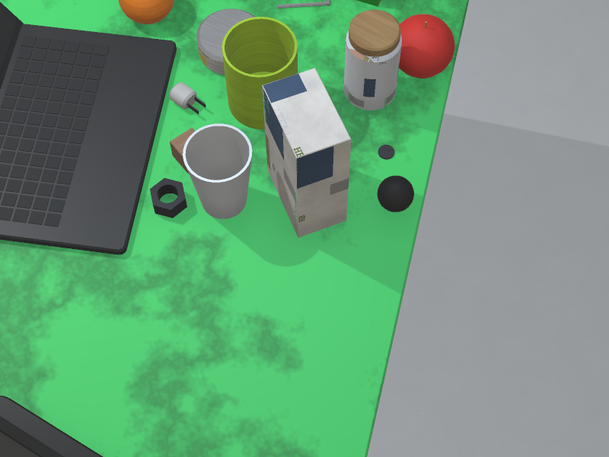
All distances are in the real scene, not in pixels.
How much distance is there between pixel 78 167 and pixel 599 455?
0.998m

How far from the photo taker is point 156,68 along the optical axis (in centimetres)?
136.2

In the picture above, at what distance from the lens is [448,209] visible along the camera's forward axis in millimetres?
1997

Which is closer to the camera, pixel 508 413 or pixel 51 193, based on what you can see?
pixel 51 193

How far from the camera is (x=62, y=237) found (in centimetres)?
124.9

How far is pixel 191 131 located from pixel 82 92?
0.520 ft

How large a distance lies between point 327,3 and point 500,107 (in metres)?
0.771

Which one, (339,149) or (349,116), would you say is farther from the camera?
(349,116)

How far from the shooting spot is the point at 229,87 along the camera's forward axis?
1.292m

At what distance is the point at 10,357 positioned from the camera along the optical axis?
119.2 centimetres

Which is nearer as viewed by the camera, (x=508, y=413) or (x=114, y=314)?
(x=114, y=314)

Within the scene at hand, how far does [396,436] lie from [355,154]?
65.3 centimetres

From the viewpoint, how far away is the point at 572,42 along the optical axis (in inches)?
85.72

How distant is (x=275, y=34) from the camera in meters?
1.296

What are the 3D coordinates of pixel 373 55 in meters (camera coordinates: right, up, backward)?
(0.079, 0.198, -1.244)

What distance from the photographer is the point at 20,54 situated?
137.2 centimetres

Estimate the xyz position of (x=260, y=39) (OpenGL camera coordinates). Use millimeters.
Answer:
(-53, 228, -1311)
